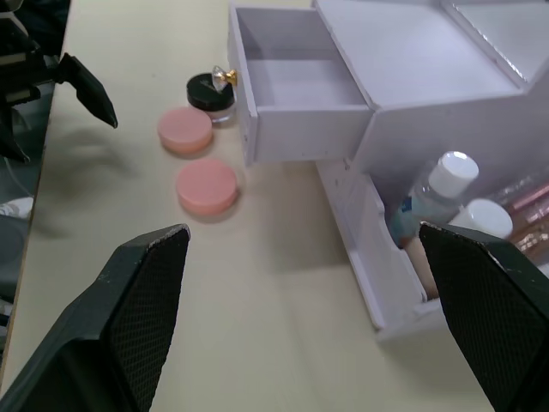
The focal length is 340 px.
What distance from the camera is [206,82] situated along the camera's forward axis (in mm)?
359

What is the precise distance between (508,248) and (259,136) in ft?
0.544

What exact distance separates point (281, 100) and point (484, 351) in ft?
0.783

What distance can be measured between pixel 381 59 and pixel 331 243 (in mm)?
149

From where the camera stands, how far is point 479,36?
27.9 cm

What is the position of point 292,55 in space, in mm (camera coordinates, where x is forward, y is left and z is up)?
(316, -15, 139)

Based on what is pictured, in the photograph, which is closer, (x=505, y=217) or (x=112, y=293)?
(x=112, y=293)

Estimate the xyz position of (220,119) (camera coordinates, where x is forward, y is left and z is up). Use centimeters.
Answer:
(36.1, 6.0, 9.0)

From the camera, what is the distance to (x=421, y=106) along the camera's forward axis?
21.2 cm

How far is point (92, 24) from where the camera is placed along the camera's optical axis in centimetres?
43.2

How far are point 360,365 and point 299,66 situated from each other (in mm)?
254

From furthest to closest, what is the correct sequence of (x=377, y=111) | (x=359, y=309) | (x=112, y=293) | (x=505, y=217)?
1. (x=359, y=309)
2. (x=377, y=111)
3. (x=505, y=217)
4. (x=112, y=293)

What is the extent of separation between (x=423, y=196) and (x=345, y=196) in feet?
0.234

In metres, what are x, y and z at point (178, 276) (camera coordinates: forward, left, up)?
(0.090, 0.026, -0.020)

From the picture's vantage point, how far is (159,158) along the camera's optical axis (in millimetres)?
320

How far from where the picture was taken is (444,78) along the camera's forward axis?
0.239 m

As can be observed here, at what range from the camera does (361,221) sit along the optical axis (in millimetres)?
259

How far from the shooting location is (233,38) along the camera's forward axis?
0.887 feet

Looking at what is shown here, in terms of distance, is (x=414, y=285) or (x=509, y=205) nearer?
(x=414, y=285)

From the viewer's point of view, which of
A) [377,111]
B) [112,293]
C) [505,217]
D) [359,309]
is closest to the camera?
[112,293]

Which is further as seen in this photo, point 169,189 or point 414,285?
point 169,189

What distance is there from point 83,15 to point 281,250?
41.9 centimetres

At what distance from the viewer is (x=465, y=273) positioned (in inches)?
3.13
